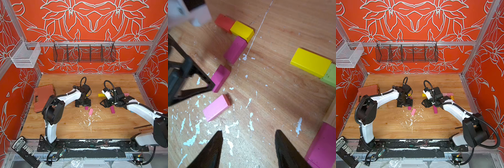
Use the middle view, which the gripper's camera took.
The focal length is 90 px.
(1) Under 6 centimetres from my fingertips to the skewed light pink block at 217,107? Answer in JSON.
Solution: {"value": false}
